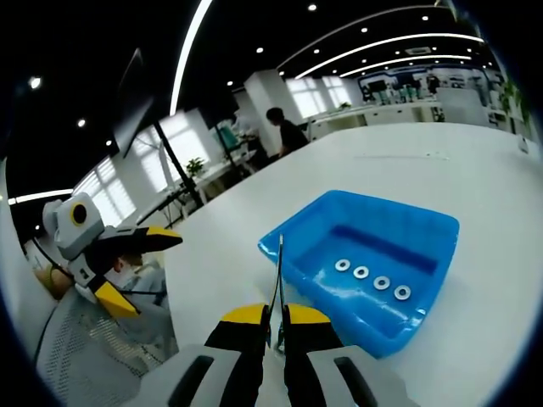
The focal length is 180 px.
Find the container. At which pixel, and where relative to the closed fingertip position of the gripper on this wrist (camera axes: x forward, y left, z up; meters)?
(365, 326), offset (-0.045, -0.049, -0.001)

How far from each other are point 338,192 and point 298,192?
7.71 inches

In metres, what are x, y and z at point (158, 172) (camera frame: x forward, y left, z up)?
(3.402, 2.663, 1.033)

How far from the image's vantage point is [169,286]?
0.932ft

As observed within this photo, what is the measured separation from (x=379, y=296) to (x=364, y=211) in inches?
3.78

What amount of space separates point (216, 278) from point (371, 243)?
221mm

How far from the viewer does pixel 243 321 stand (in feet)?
0.25

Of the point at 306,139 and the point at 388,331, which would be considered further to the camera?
the point at 306,139

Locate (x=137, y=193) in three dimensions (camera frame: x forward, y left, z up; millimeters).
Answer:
(3211, 3152, 546)

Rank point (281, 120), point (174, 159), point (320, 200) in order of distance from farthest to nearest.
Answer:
point (281, 120), point (174, 159), point (320, 200)

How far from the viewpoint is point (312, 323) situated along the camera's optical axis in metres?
0.08

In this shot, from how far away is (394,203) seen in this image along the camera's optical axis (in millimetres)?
147

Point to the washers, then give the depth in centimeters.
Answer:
(362, 271), 16.0 centimeters

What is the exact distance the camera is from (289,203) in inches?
14.64

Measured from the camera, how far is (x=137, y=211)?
3.28 metres

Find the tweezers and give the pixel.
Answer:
(279, 275)

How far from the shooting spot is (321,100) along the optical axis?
474.1cm

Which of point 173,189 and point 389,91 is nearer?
point 173,189

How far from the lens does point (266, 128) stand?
3927mm

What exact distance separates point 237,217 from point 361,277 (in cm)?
33.2
